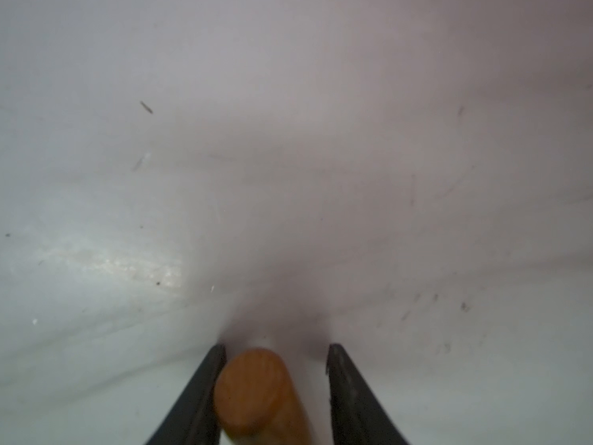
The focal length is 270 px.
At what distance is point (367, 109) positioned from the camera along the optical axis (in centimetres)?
8.0

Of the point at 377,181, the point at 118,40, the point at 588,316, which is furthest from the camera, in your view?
the point at 588,316

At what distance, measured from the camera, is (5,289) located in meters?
0.078

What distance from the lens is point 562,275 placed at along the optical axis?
10.9 centimetres

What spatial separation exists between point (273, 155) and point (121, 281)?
0.063m

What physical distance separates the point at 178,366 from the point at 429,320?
3.77 inches

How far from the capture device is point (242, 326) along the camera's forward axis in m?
0.097

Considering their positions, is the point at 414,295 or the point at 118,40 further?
the point at 414,295

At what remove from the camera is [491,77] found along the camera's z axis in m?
0.083

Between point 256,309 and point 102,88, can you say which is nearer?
point 102,88

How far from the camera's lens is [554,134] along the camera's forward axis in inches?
3.61

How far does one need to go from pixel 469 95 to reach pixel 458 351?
0.293ft

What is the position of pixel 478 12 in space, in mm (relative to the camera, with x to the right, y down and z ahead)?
(51, -56, 77)

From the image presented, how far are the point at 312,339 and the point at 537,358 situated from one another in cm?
9.5

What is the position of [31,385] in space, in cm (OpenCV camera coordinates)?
(-9.5, 5.4, 8.9)

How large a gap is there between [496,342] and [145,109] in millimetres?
148

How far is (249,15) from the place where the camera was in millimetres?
68

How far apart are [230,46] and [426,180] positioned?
7.1 centimetres

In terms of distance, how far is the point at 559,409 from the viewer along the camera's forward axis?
130mm

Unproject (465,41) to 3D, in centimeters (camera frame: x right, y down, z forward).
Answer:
(4.8, -4.9, 7.9)

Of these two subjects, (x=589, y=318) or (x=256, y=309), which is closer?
(x=256, y=309)

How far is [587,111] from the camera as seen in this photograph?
91mm

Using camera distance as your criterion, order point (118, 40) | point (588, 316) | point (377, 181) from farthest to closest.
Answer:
point (588, 316), point (377, 181), point (118, 40)
